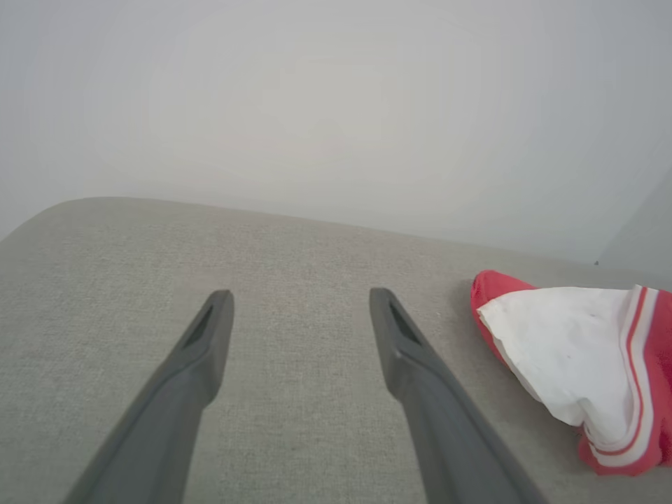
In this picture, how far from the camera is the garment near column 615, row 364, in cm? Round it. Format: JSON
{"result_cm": 26}

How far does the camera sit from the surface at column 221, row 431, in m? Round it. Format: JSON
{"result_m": 0.22}

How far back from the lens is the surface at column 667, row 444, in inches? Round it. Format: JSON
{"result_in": 10}

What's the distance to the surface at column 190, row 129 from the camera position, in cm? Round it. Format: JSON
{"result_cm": 50}

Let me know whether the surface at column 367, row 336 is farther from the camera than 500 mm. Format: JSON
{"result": false}

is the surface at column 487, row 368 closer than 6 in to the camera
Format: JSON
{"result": false}

